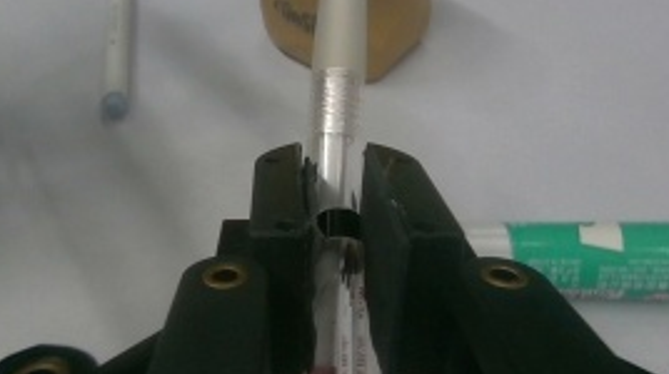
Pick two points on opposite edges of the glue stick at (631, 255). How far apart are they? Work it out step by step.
True size ≈ 2.4 cm
Opposite edges: (630, 300), (632, 223)
Size in pixels = √((632 − 630)² + (300 − 223)²) = 77 px
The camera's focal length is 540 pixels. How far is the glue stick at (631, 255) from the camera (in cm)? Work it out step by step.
Distance from the camera = focal length × true size / size in pixels = 540 × 2.4 / 77 = 16.8 cm
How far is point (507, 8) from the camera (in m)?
0.293
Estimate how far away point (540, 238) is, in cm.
17.4
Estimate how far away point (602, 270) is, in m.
0.168
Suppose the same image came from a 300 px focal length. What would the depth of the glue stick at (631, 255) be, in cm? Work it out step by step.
Distance from the camera = focal length × true size / size in pixels = 300 × 2.4 / 77 = 9.4 cm
